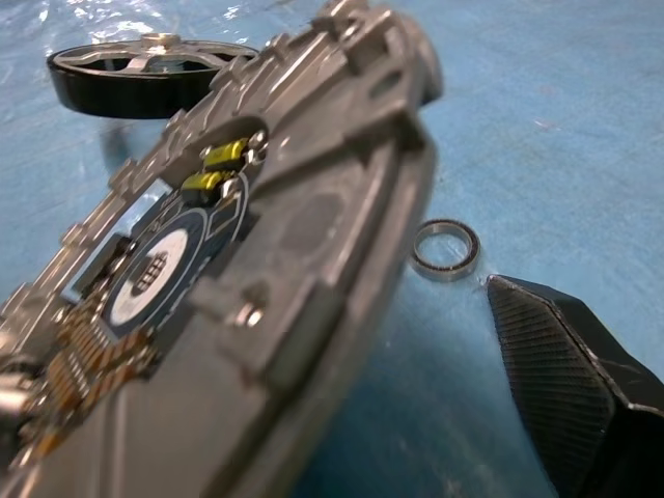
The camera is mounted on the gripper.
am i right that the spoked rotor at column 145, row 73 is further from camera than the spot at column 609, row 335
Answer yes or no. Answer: yes
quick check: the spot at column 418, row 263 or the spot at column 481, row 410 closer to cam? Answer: The spot at column 481, row 410, by the look of it.
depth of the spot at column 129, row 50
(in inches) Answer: I'd estimate 6.8 inches.
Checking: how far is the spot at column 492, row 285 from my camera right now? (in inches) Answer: The spot at column 492, row 285 sits about 4.0 inches away.
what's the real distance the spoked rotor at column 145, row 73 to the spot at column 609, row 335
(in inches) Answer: Around 6.2 inches, point to point.
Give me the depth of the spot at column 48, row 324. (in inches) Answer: 3.8 inches or so.
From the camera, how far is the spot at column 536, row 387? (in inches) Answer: I'd estimate 3.0 inches.
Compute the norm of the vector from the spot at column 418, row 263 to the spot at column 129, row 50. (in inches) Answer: ~6.0 inches
